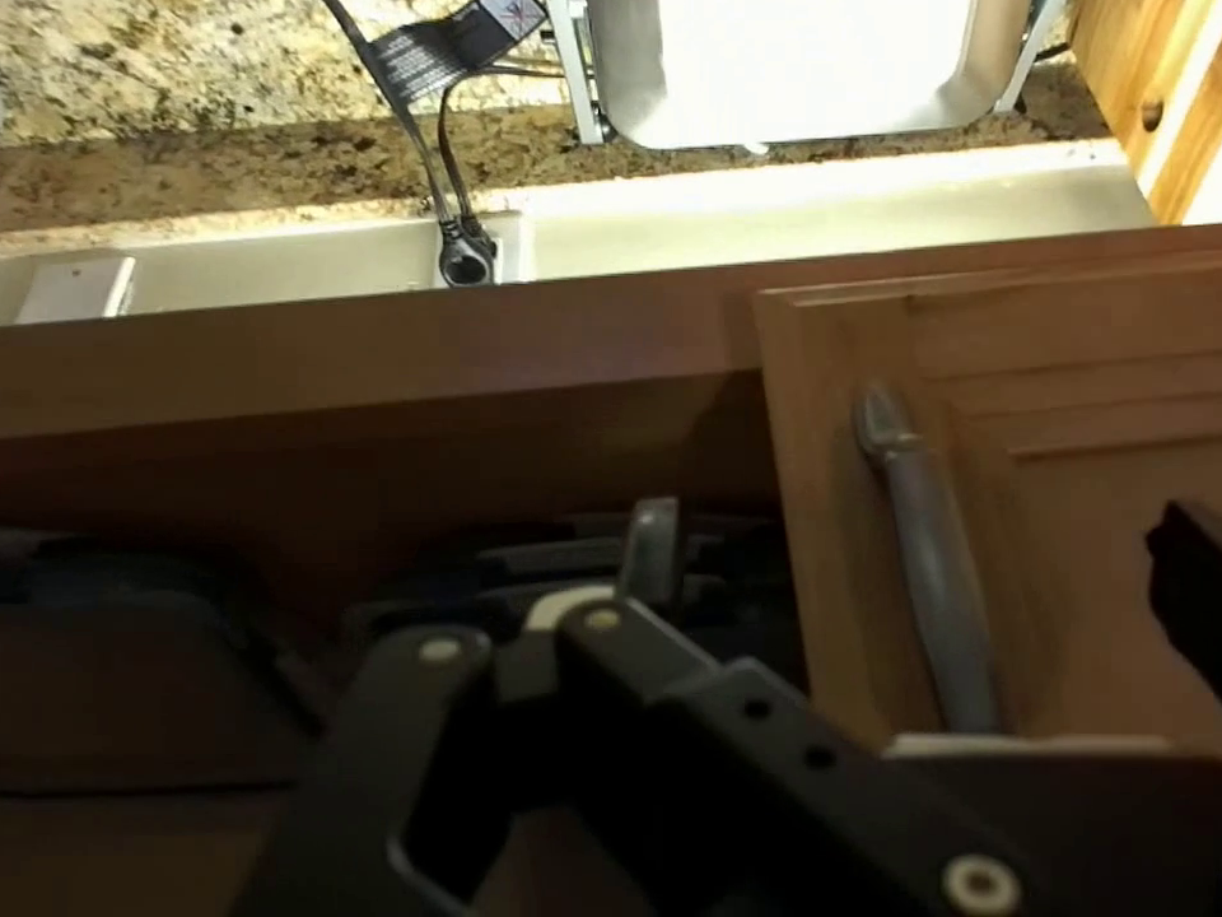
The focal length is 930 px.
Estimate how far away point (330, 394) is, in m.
0.26
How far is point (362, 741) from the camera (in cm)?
9.3
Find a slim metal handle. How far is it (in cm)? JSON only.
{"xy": [933, 545], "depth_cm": 19.6}
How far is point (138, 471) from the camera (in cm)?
27.0
